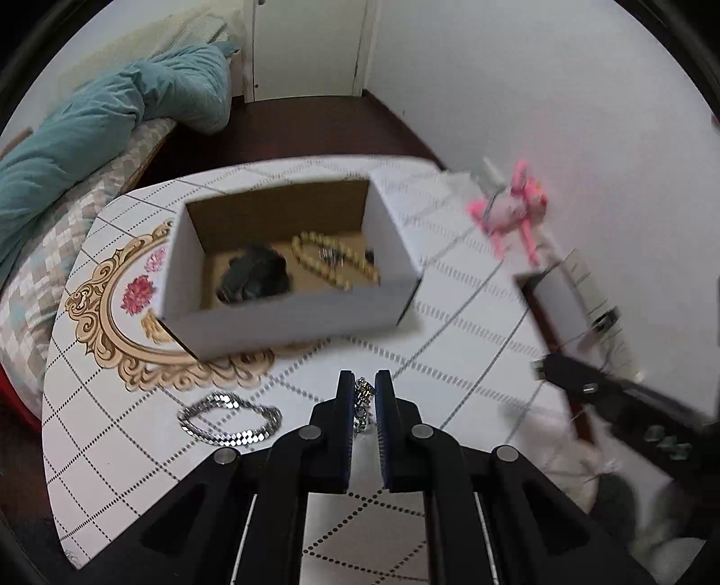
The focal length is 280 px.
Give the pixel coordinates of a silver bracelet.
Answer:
(227, 419)

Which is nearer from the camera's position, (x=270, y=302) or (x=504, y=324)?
(x=270, y=302)

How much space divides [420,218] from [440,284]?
100 mm

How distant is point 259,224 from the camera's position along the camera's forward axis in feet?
0.80

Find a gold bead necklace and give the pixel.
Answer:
(335, 263)

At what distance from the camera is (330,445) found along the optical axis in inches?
3.05

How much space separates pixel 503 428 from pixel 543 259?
2.290ft

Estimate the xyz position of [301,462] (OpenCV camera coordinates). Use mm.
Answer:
(-17, 43, 67)

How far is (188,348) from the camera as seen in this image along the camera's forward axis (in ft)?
0.58

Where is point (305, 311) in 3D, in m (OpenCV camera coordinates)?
(-0.037, 0.003, 0.179)

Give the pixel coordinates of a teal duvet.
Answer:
(113,121)

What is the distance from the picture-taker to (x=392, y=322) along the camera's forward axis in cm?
23.3

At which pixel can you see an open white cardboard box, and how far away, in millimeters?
(288, 315), 177 millimeters

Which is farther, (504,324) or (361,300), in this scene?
(504,324)

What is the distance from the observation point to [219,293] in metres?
0.18

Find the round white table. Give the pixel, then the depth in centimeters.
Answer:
(450, 315), 25.6 centimeters

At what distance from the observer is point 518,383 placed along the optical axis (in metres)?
0.23

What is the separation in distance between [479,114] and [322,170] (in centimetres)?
85.5

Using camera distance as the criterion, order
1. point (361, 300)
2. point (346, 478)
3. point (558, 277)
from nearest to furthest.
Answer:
point (346, 478), point (361, 300), point (558, 277)

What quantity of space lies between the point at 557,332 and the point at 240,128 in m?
1.87

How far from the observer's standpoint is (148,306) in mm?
214

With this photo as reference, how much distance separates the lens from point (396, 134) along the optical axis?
142.8 cm
